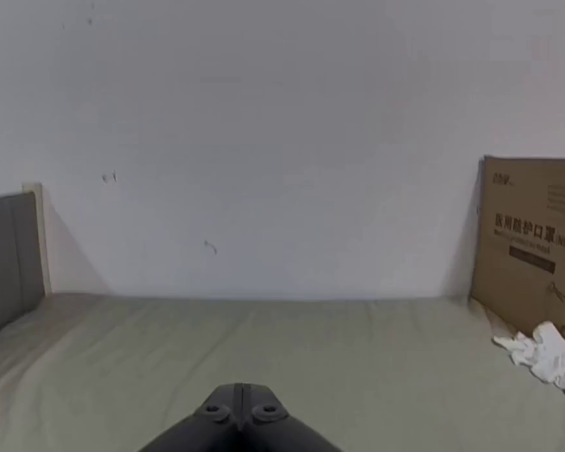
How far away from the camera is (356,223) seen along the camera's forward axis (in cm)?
116.4

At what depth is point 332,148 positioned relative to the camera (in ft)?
3.681

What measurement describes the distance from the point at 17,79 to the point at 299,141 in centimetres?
101.7

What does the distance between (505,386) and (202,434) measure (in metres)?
0.807

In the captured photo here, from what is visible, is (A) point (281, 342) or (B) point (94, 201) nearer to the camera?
(A) point (281, 342)

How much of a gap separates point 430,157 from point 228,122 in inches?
26.19

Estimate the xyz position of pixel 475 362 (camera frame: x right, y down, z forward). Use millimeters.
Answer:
(461, 316, 759)

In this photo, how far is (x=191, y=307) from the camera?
106.2cm

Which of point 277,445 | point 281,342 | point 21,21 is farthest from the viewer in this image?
point 21,21

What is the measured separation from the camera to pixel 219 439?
0.252 ft

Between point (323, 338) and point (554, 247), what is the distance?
66.4 cm

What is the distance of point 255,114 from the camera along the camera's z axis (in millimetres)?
1089

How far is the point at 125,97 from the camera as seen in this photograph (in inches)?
41.25

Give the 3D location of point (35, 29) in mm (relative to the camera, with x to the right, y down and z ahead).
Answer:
(-851, -704, 972)

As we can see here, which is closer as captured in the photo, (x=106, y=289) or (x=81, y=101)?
(x=81, y=101)

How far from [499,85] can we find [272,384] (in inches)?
48.01

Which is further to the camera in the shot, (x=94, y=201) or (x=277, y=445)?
(x=94, y=201)

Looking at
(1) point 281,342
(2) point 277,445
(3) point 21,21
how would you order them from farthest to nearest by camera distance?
1. (3) point 21,21
2. (1) point 281,342
3. (2) point 277,445

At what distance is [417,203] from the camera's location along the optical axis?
3.836ft

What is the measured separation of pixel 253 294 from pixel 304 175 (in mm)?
413

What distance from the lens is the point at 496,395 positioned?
0.621 m

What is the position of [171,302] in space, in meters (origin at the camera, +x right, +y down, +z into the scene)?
(-0.342, 0.238, 1.091)

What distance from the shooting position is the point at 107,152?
3.512 ft
